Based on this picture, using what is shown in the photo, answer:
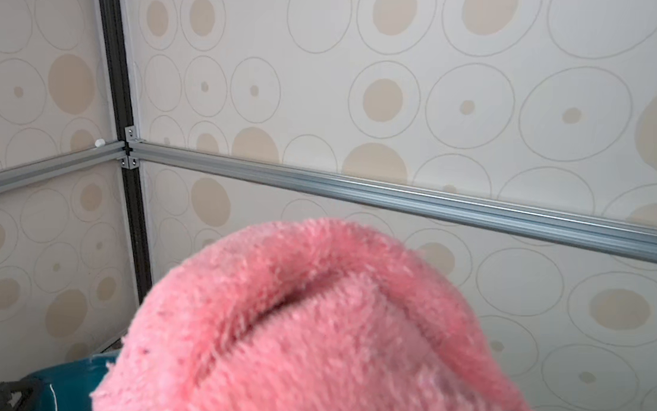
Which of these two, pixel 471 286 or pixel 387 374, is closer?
pixel 387 374

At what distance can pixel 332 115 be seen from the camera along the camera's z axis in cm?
67.1

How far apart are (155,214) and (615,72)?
82.2 centimetres

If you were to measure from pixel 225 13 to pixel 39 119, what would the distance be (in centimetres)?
38.8

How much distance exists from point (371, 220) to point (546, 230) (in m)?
0.234

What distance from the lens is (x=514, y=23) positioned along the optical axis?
56.0 cm

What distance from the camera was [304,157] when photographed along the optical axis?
71.2 centimetres

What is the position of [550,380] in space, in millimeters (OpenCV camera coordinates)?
(320, 249, 680)

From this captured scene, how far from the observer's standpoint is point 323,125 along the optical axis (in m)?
0.683

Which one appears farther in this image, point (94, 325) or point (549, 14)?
point (94, 325)

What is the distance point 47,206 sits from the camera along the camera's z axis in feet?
2.265

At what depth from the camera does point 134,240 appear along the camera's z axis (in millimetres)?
914

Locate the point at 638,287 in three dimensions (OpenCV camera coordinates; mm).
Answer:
(375, 100, 601)

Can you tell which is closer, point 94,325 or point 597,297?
point 597,297

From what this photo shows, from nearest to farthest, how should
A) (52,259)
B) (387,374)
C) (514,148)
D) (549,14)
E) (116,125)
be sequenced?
(387,374), (549,14), (514,148), (52,259), (116,125)

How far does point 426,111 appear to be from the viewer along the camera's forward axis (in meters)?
0.622

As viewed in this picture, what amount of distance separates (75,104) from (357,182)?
0.567 metres

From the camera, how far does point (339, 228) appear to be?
8.4cm

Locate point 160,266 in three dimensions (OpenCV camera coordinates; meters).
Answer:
(-0.431, 0.147, 0.951)

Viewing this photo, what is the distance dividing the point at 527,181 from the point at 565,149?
0.052 m

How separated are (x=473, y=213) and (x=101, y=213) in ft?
2.422

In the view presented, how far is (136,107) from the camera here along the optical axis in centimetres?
82.1

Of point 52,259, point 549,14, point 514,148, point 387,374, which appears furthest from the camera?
point 52,259
